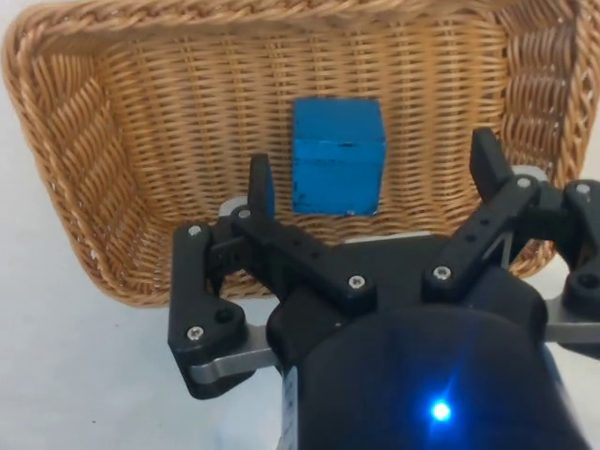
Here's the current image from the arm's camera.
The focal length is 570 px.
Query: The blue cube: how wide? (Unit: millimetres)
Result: 50
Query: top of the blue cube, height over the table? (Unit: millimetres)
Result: 60
